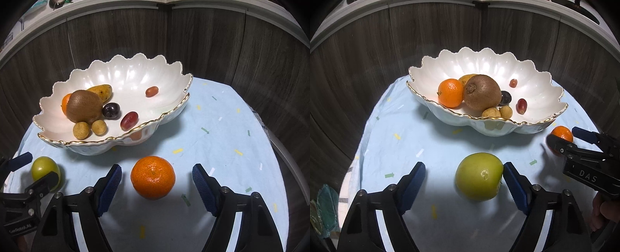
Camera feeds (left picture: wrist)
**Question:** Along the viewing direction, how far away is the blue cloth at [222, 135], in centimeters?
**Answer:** 17.3cm

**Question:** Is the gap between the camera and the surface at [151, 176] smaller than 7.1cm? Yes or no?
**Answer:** no

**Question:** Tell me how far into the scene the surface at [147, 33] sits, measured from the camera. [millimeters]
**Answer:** 392mm

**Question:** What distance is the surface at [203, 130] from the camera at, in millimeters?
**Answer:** 180mm

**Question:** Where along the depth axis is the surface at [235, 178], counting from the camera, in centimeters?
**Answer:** 12.5cm

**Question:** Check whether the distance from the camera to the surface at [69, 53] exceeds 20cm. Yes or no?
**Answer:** yes

